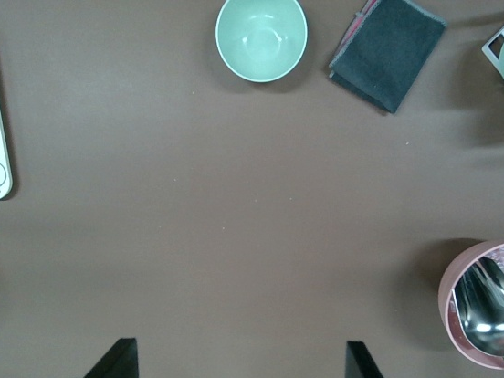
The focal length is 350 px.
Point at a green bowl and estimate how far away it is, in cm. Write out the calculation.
Position in the image: (260, 34)
Endpoints: (216, 41), (306, 41)
Apparent size = 306 - 216 = 90 px
Real size ~ 11.9 cm
Depth = focal length * real size / apparent size = 350 * 11.9 / 90 = 46.3 cm
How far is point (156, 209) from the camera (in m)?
0.568
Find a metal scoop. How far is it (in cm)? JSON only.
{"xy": [498, 321], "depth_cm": 51.5}
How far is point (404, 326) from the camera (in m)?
0.599
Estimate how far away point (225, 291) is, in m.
0.595
